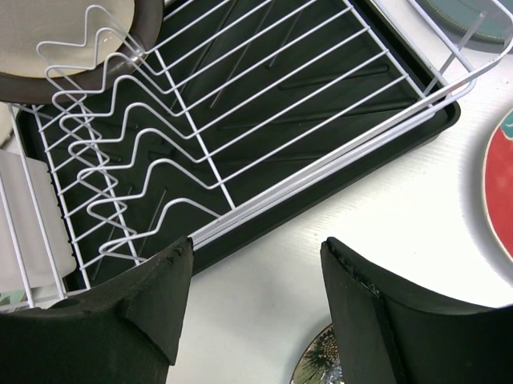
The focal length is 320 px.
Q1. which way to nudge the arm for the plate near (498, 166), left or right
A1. right

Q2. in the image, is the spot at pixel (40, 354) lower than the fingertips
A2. yes

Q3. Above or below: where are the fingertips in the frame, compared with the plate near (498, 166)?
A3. below

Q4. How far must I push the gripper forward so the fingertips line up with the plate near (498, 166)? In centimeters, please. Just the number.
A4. 11.8

